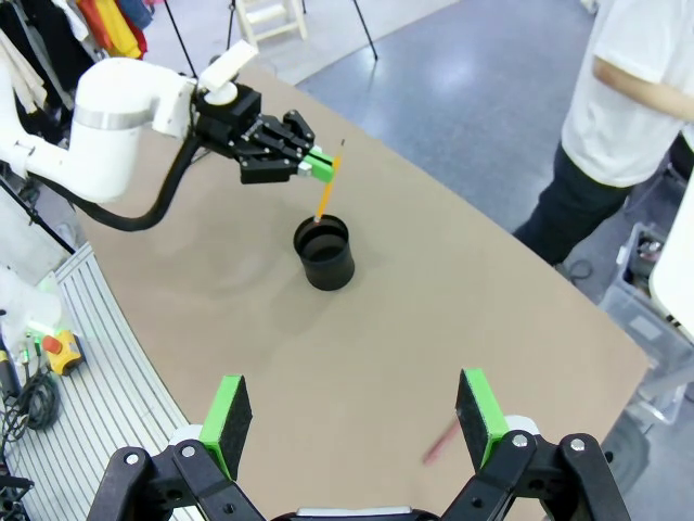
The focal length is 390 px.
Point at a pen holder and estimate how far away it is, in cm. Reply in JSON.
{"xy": [321, 243], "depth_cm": 61.5}
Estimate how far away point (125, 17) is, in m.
1.332
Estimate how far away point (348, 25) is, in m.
2.688
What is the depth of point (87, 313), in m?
0.824
